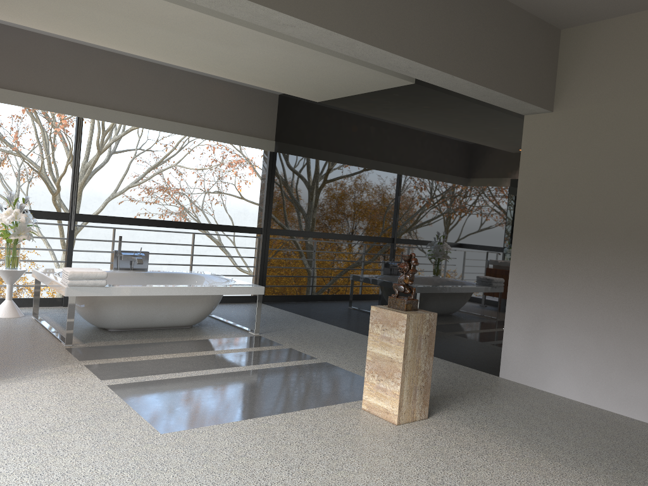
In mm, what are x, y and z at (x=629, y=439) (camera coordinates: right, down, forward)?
(1972, 1302, 3616)

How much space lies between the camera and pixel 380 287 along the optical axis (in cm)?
620

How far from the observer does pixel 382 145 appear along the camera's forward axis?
20.6ft

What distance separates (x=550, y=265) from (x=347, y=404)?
2.10m

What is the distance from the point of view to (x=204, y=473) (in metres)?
2.62

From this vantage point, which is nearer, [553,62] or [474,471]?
[474,471]

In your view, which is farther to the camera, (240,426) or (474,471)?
(240,426)

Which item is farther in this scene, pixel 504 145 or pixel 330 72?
pixel 330 72

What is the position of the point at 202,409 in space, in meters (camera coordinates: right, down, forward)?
(-0.75, 1.07, 3.48)

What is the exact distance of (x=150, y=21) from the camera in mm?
4741

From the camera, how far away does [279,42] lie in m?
4.99

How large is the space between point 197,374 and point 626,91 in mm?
3879

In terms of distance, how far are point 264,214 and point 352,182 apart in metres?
1.84

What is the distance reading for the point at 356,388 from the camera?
4.23 metres

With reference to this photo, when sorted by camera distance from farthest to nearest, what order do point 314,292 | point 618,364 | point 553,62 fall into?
point 314,292
point 553,62
point 618,364

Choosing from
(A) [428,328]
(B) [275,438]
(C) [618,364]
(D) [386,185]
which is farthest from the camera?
(D) [386,185]

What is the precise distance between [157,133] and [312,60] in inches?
167

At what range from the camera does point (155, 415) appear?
3302 millimetres

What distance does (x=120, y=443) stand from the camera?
9.39 ft

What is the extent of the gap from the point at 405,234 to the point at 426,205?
1.35ft

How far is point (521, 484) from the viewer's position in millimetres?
2803

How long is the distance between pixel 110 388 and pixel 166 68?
14.9 feet

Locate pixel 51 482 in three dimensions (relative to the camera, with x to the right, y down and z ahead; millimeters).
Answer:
(-1169, 1052, 2409)
